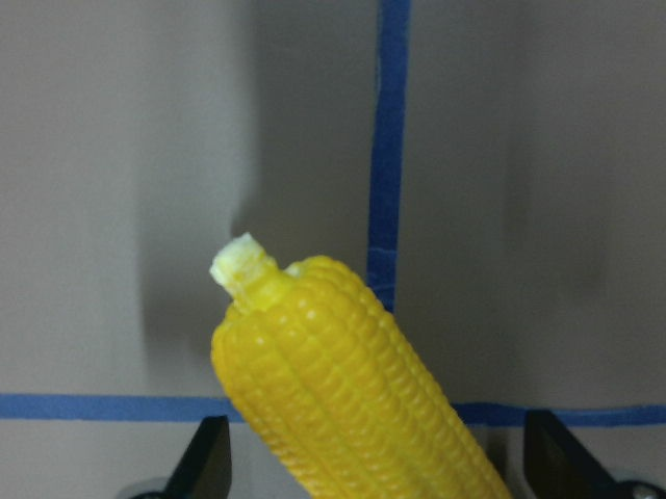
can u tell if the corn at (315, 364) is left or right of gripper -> left
